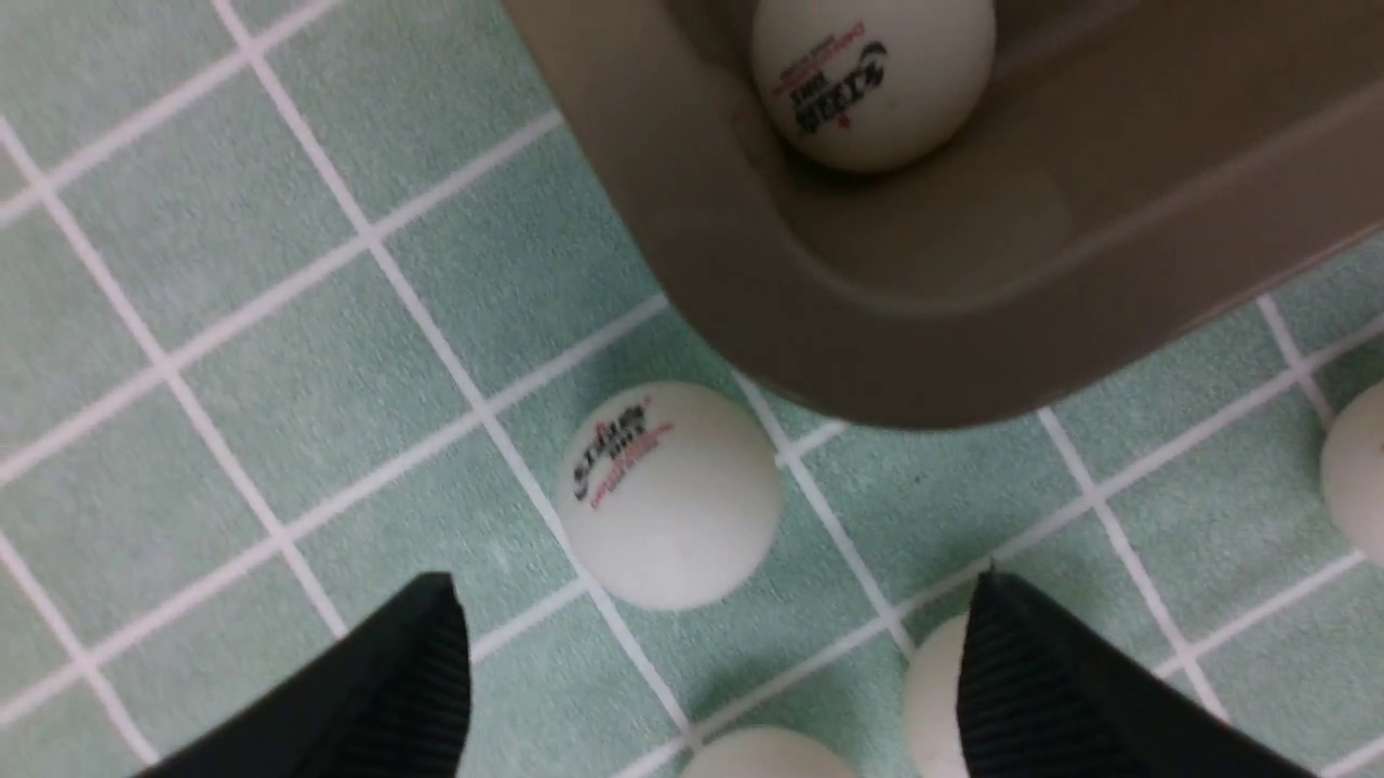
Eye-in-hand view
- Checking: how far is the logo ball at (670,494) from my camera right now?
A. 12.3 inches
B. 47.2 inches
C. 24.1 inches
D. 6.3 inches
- D.
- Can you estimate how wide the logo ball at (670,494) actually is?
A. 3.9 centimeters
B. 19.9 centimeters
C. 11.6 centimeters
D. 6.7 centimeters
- A.
